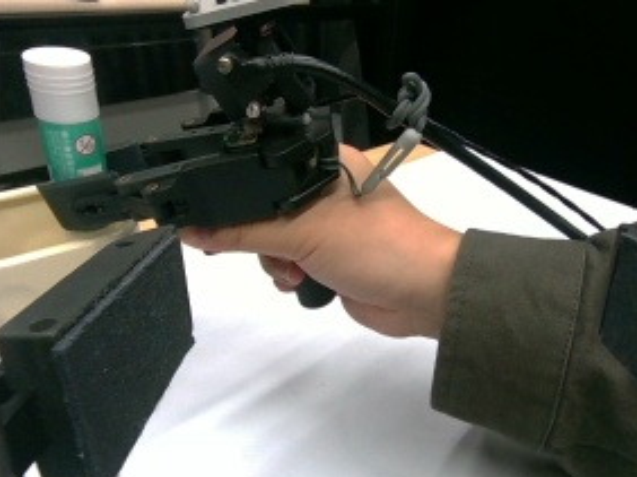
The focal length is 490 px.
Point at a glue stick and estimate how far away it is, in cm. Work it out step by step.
Pixel: (62, 107)
Opposite edges: (53, 45), (79, 174)
Apparent size = √((79 - 53)² + (174 - 45)²) = 132 px
True size ≈ 5.8 cm
Distance = focal length · true size / apparent size = 490 · 5.8 / 132 = 21.5 cm
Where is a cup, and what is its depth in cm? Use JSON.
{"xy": [7, 243], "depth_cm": 28.5}
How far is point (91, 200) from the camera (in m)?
0.226
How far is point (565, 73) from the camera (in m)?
1.072
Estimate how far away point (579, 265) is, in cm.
21.7
